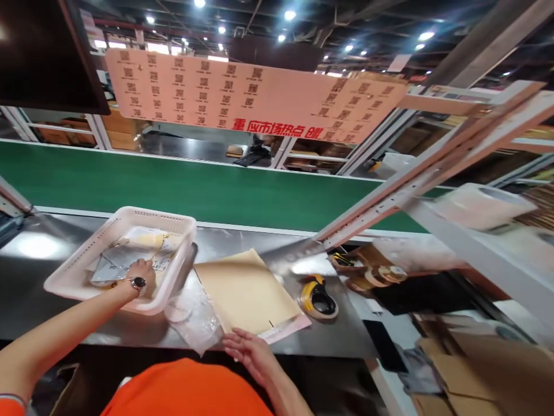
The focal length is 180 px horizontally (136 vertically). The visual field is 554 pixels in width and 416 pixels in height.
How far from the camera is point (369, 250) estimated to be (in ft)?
3.546

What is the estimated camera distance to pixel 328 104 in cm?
45.1

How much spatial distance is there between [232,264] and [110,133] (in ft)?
5.323

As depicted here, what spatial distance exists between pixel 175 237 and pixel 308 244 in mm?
691

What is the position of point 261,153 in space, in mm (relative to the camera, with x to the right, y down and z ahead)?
(-162, -734, 1903)

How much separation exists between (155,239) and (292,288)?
615 millimetres

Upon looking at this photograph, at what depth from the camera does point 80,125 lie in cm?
115.0

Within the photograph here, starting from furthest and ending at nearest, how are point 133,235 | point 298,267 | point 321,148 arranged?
point 321,148 → point 298,267 → point 133,235

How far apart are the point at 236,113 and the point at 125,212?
2.022ft

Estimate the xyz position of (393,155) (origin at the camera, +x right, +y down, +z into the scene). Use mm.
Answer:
(1261, -805, 2688)

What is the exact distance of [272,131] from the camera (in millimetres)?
469

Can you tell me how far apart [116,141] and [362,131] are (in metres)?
1.725

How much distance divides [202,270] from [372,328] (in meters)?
0.725

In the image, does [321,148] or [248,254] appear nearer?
[248,254]

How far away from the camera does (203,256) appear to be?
73.0cm

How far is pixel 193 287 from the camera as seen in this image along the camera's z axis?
61.8cm

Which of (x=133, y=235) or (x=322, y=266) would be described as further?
(x=322, y=266)

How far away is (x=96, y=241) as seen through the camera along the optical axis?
465 millimetres

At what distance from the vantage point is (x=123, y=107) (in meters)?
0.321

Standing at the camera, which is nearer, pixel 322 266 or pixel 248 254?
pixel 248 254

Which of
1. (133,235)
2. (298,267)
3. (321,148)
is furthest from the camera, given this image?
(321,148)

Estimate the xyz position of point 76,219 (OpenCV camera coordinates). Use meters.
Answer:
(-1.197, 0.099, 0.787)

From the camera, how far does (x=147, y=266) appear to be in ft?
1.568
